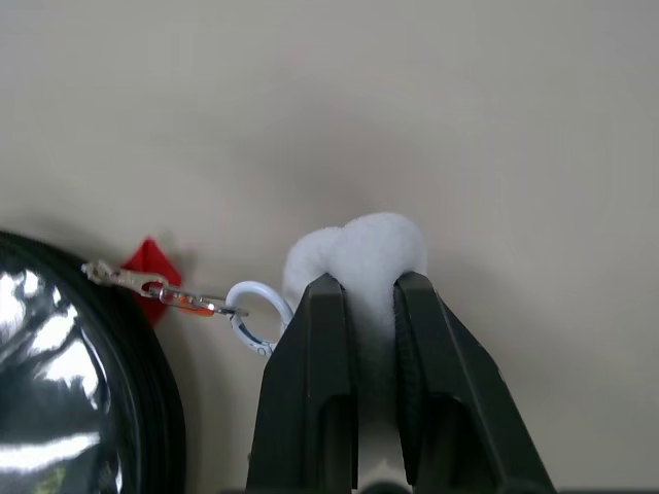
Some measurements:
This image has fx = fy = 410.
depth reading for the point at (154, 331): 15.3 cm
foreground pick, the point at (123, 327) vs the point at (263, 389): the point at (263, 389)
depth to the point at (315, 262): 9.3 cm
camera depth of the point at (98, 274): 15.2 cm
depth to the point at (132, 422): 13.2 cm
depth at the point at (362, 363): 7.8 cm
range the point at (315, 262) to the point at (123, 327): 8.9 cm
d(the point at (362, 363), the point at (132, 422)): 9.4 cm
